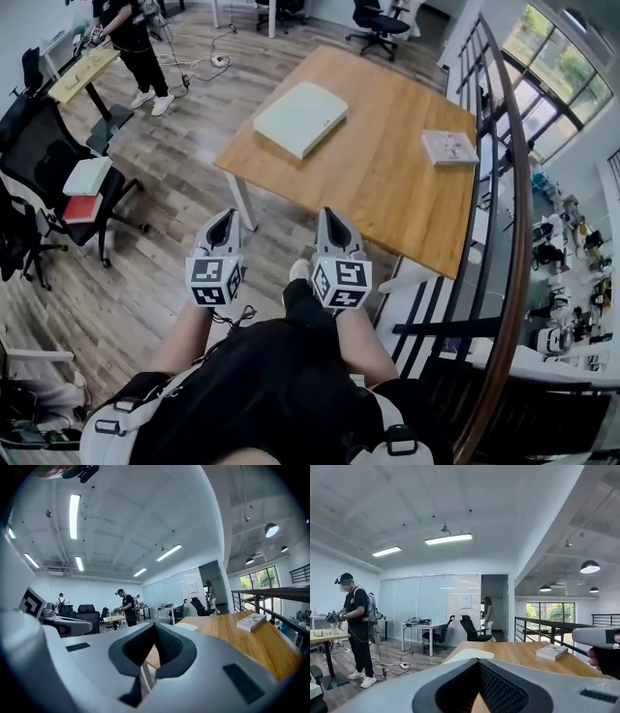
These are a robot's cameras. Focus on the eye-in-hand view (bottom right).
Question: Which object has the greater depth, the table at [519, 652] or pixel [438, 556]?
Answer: pixel [438, 556]

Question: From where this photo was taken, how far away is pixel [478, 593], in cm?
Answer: 361.6 cm

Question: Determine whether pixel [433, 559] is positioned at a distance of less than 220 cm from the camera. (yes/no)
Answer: no

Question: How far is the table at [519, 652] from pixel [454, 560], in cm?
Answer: 364.2 cm

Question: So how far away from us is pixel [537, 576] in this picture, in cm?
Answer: 533.4 cm

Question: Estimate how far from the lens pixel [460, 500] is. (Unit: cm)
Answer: 255.3 cm

